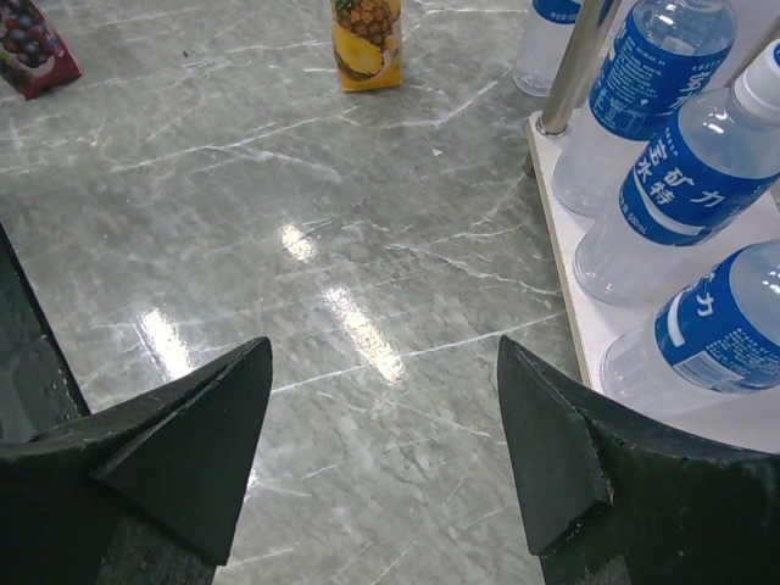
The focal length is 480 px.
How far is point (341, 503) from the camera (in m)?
0.384
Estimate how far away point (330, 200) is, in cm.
49.6
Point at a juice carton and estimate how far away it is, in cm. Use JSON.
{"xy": [367, 24], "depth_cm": 47.2}
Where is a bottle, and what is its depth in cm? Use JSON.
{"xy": [711, 163], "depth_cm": 23.6}
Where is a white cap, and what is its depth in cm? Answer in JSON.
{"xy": [757, 88], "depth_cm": 21.1}
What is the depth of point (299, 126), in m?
0.536
